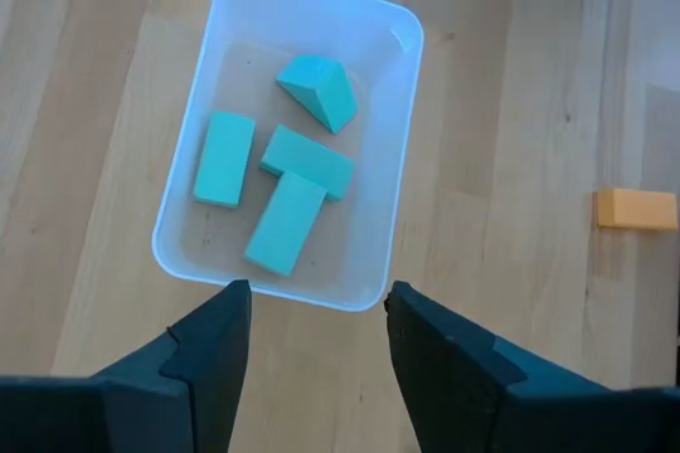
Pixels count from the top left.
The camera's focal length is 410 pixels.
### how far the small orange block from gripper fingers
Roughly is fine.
36 cm

